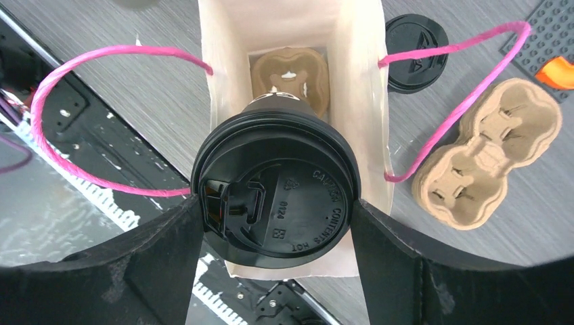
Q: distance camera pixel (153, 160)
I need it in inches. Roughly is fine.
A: roughly 18 in
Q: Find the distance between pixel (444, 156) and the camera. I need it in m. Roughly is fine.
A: roughly 0.39 m
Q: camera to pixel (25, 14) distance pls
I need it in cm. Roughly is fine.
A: roughly 44 cm
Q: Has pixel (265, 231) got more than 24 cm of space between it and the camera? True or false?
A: false
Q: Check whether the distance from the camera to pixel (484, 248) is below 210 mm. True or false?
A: false
